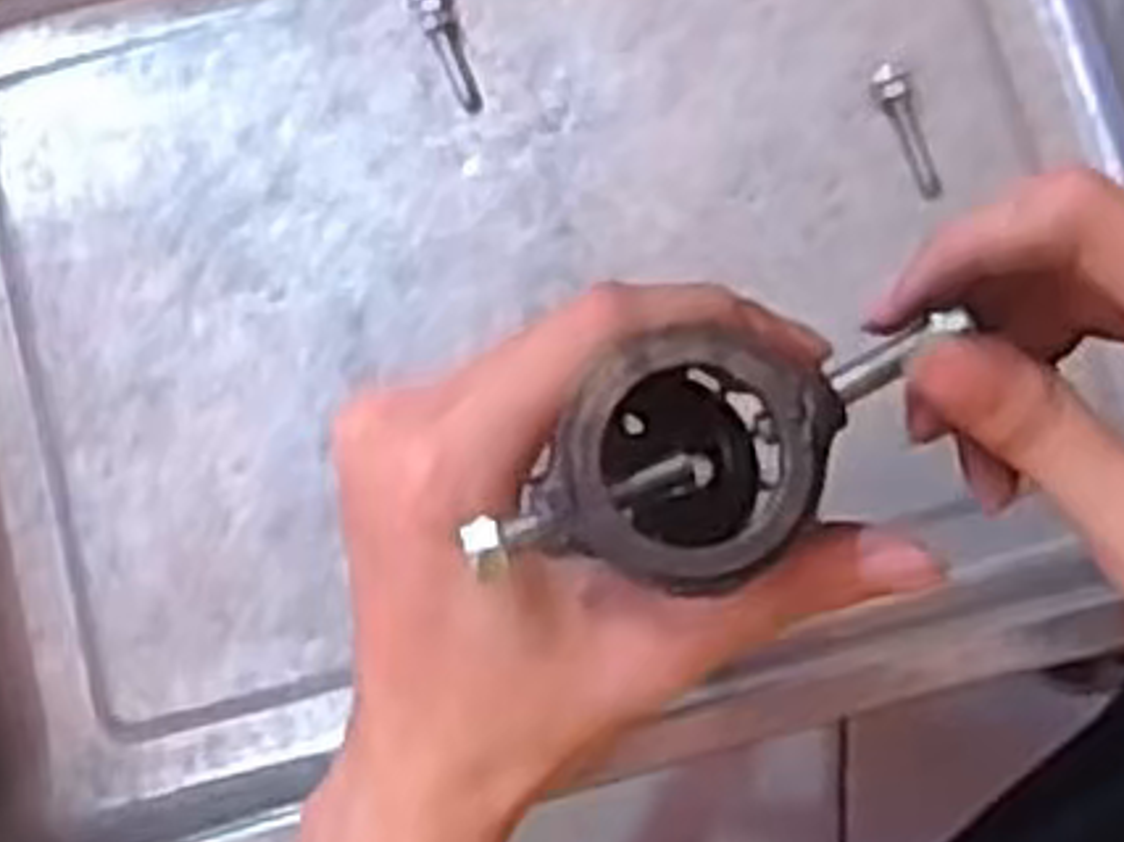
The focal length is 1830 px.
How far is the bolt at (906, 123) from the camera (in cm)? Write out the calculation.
Opposite edges: (887, 62), (926, 201)
Actual span ≈ 4.3 cm
Apparent span = √((926 - 887)² + (201 - 62)²) = 144 px
Depth = focal length × actual span / apparent span = 1830 × 4.3 / 144 = 54.6 cm
